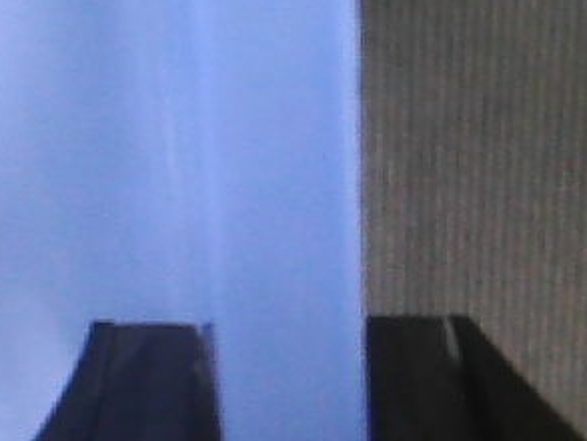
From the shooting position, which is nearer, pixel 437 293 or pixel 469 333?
pixel 469 333

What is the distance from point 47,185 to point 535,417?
8.6 centimetres

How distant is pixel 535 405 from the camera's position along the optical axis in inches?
3.60

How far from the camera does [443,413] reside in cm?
9.5

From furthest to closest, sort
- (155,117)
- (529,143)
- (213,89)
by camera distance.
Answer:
(529,143)
(155,117)
(213,89)

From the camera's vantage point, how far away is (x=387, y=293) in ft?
0.549

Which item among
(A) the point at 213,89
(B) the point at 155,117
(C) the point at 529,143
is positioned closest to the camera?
(A) the point at 213,89

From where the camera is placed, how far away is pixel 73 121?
0.145 metres

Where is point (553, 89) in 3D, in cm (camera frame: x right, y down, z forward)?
(4.6, -2.3, 17.5)

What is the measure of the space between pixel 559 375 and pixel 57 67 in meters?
0.107

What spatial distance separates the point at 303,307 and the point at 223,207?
1.1cm

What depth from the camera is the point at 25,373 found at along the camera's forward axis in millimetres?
151

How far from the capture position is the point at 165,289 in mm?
141

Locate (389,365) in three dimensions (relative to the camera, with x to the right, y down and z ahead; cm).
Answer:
(0.9, 1.4, 10.0)

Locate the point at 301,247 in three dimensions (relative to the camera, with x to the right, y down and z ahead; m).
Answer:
(0.001, 0.002, 0.085)

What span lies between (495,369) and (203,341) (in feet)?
0.093

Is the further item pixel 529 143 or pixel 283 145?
pixel 529 143

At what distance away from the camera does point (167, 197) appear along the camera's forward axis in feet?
0.451

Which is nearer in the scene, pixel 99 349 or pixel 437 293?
pixel 99 349

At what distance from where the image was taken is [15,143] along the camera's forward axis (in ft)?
0.488

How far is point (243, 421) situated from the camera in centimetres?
9.0
